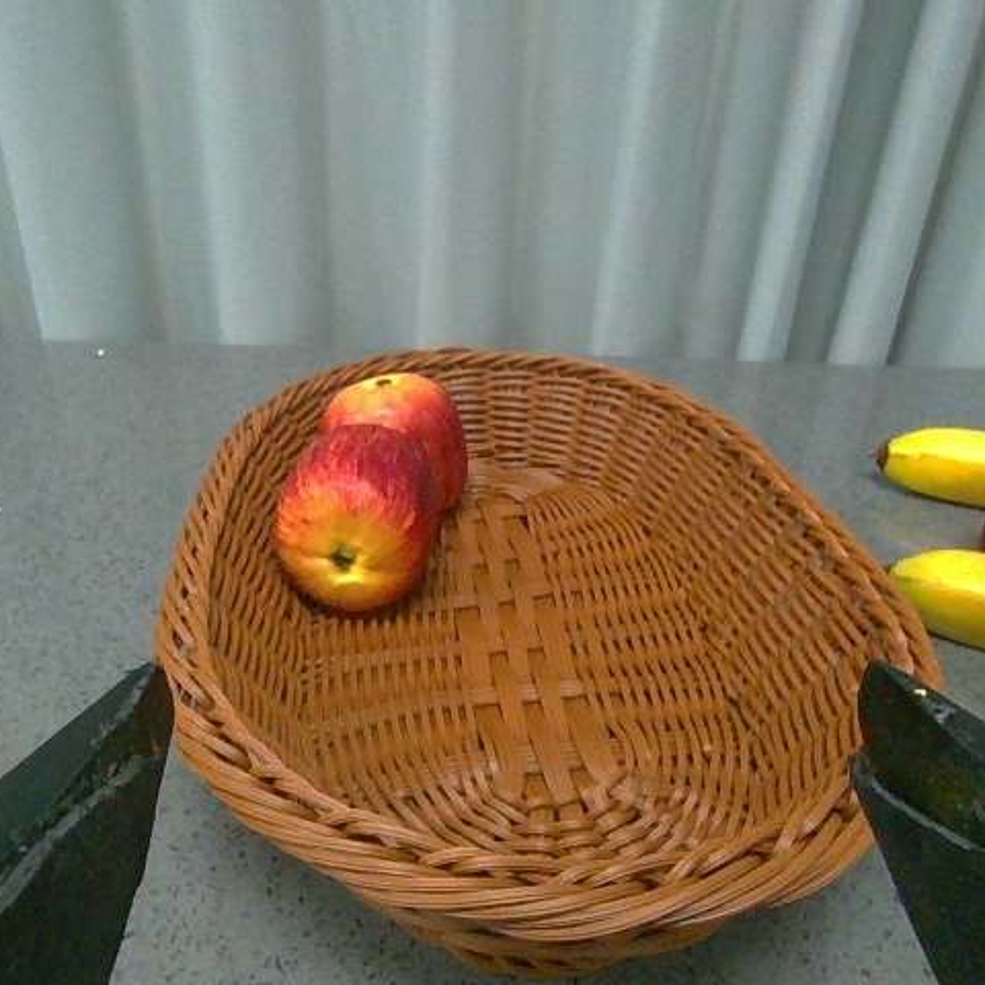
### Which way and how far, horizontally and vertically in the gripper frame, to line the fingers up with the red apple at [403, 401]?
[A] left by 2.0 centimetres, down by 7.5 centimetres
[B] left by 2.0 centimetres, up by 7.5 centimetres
A

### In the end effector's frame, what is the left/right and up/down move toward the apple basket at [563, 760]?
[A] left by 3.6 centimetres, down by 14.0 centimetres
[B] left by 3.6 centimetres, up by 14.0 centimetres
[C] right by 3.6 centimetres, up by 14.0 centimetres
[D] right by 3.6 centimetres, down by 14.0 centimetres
D

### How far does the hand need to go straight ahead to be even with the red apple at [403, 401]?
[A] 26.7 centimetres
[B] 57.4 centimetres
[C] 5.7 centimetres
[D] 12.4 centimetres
A

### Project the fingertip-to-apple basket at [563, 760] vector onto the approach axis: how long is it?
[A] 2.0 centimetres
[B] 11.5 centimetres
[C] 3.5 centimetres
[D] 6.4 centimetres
B

